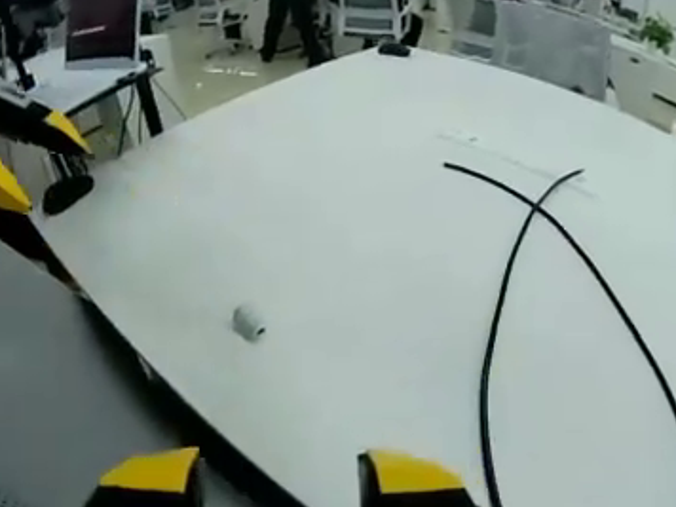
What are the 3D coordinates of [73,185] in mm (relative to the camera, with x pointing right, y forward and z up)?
(-426, 544, 120)

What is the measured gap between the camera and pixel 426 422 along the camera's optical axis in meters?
0.284

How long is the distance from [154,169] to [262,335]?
0.399 meters

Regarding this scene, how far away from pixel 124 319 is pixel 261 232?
0.185 meters

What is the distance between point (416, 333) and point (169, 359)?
0.223m

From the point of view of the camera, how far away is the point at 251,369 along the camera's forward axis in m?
0.322

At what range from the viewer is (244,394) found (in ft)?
0.998

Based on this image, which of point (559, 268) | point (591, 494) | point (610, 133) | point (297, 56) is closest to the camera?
point (591, 494)

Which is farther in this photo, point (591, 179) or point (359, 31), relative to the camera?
point (359, 31)

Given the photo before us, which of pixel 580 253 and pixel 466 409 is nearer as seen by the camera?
pixel 466 409

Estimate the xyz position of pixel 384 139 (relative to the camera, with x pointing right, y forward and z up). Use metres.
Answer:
(0.079, 0.639, 0.187)

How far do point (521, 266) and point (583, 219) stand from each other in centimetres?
16.8

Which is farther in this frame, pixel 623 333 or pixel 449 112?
pixel 449 112

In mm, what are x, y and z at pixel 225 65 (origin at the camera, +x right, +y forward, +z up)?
(-1185, 3960, 2099)

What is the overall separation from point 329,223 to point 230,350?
0.653 ft

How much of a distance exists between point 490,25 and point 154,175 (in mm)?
2444

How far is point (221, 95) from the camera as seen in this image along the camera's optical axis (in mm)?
3124

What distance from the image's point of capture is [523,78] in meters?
0.978

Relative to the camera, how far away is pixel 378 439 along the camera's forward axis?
0.275 meters

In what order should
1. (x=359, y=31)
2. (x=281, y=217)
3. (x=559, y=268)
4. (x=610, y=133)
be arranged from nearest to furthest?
(x=559, y=268) → (x=281, y=217) → (x=610, y=133) → (x=359, y=31)

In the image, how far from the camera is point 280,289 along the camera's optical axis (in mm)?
392

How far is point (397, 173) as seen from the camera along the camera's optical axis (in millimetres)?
556

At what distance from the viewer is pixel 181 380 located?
1.021 ft
